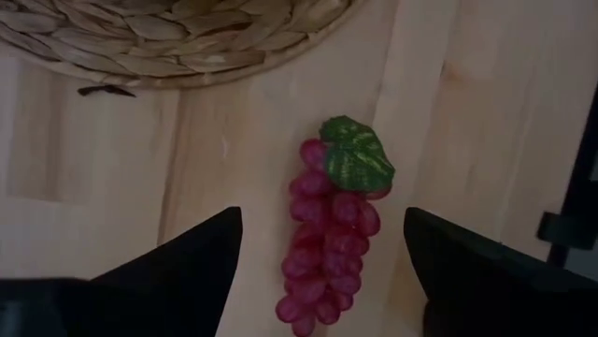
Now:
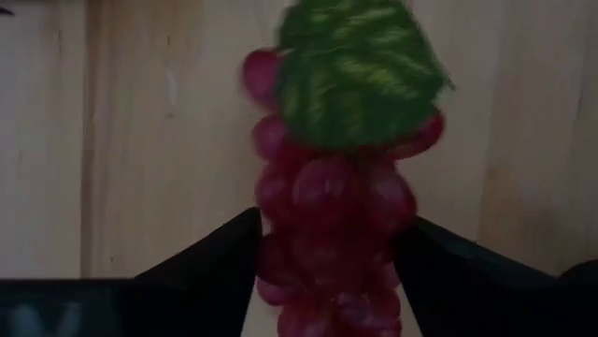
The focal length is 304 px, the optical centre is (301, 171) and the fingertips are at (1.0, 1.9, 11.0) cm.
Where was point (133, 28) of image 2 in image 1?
[205, 111]
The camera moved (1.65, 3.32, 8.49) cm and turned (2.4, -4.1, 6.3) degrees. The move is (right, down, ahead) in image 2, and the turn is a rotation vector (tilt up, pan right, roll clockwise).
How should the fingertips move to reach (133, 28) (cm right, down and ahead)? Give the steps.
Match in image 1: (205, 111)
Lens distortion: small
With the camera's turn undone = (205, 111) rotated by (-2.4, 4.1, -6.3) degrees = (224, 135)
Parallax in y = 135 - 28 = 107 px
Pixels from centre = 135 - 171 = -36 px
Depth = (focal length * move down - pixels from centre * move ahead) / parallax = (304 * 3.32 - (-36) * 8.49) / 107 = (1009.28 - (-305.64)) / 107 = 1314.92 / 107 = 12.3 cm
Right of the camera ~ -6.9 cm
Down from the camera ~ -5.9 cm
From the fingertips = (right, down, depth) - fingertips = (-6.9, -5.9, 12.3) - (1.0, 1.9, 11.0) = (-7.9, -7.8, 1.3) cm
Would the fingertips close on that exact spot? no
